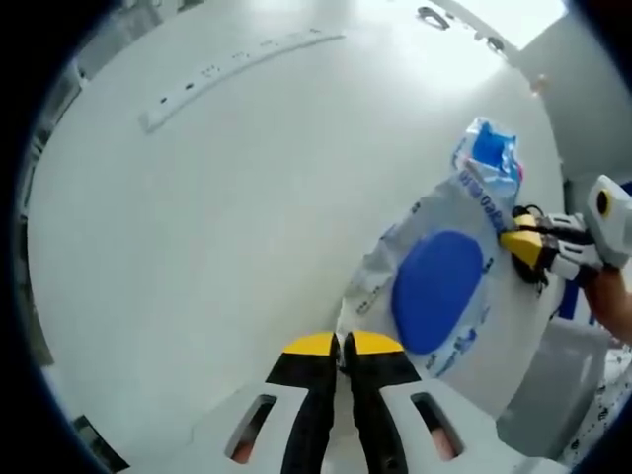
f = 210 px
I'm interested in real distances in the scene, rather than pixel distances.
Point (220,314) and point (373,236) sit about 4.9 in from each other.
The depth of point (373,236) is 6.1 in.
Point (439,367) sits 5.6 in from the camera.
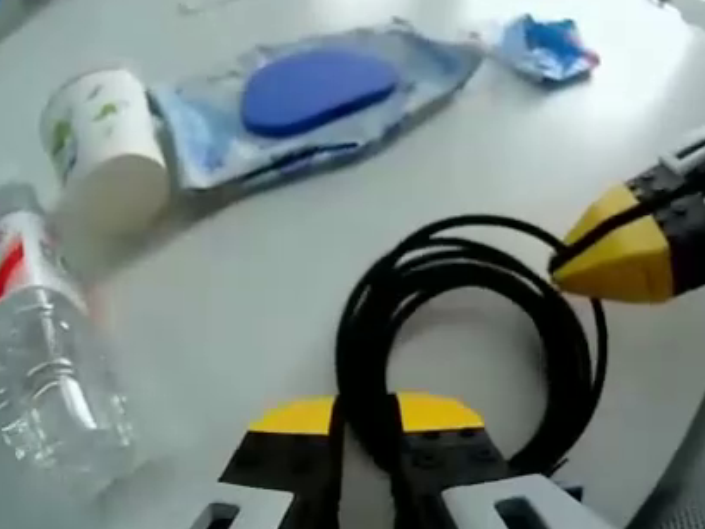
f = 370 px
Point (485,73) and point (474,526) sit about 11.8 in from each other.
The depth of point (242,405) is 5.2 in.
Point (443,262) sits 6.0 in from the camera.
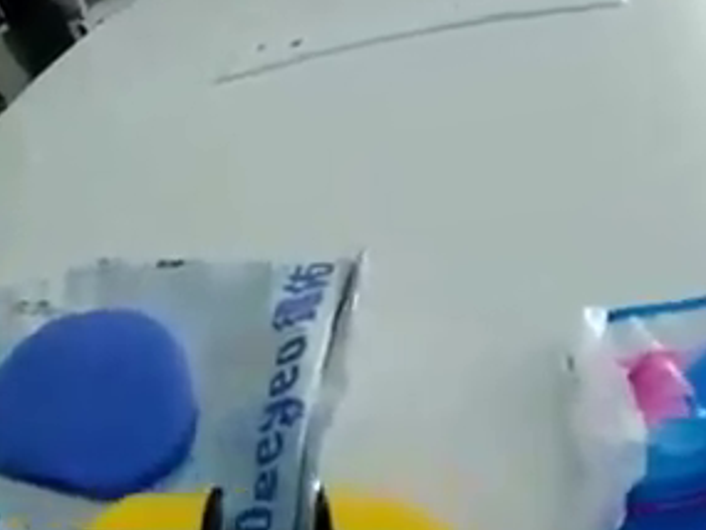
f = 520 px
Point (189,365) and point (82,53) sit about 27.6 in from each other.
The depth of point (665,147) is 7.2 in.
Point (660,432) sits 2.9 in from the camera.
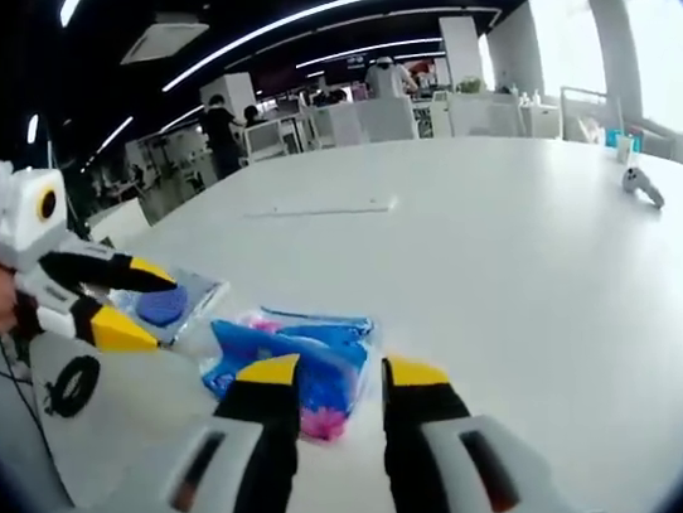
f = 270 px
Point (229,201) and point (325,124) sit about 66.0 in from each other.
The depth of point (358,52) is 165.6 in.
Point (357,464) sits 5.0 in from the camera.
